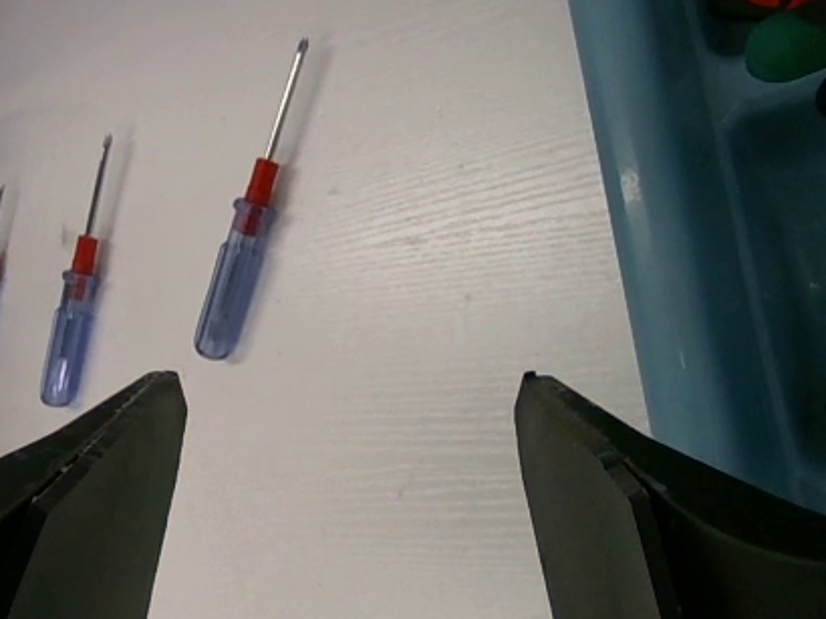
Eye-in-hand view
If you cut the photo in half but wanted to keep the part of the teal tray seen at (653, 101), which half would you keep, right or left?
Answer: right
To get the teal tray seen at (653, 101) out of the picture by the shortest sideways route, do I slide it left or right?
Answer: right
